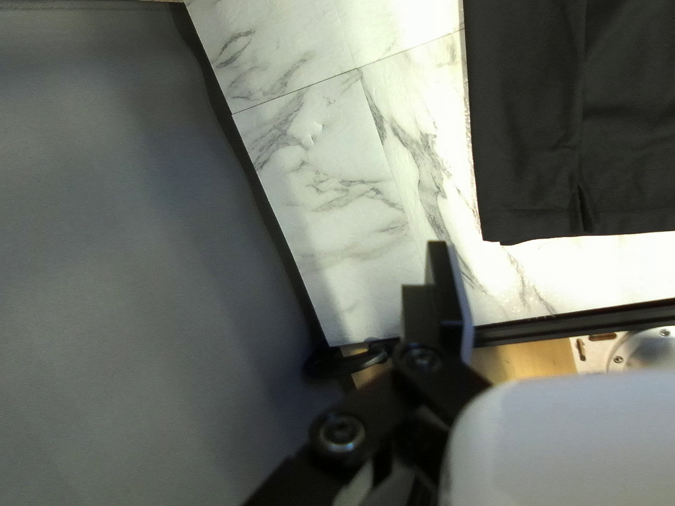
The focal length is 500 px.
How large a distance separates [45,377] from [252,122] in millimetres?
322

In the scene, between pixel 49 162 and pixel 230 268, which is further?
pixel 230 268

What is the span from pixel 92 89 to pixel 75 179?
0.088 metres

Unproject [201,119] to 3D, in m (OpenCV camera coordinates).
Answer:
(-0.147, -0.146, 0.586)

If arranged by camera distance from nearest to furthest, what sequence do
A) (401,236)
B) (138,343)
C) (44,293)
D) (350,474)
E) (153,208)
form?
(350,474) → (44,293) → (138,343) → (153,208) → (401,236)

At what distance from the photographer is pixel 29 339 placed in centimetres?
38.7

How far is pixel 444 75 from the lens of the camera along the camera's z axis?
0.485m

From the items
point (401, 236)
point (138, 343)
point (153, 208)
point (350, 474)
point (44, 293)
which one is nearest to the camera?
point (350, 474)

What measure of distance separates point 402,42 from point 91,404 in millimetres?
410

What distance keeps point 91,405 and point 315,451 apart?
37.8 cm

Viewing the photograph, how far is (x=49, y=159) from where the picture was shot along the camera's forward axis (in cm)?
42.8

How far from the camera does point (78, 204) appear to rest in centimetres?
44.2

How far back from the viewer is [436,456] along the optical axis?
10.6cm

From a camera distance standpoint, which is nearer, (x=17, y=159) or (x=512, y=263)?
(x=17, y=159)

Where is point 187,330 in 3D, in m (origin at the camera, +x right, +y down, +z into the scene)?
(-0.144, 0.075, 0.513)

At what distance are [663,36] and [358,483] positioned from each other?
1.526 feet

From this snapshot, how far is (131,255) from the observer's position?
47.5cm

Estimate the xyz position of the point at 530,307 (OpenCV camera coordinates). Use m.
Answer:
(0.213, 0.060, 0.548)

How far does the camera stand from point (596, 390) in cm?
7.6

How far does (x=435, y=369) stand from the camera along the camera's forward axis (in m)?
0.101

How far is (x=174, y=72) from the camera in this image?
0.564m

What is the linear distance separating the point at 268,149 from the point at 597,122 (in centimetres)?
33.8

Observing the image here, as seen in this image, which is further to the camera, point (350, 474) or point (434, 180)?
point (434, 180)
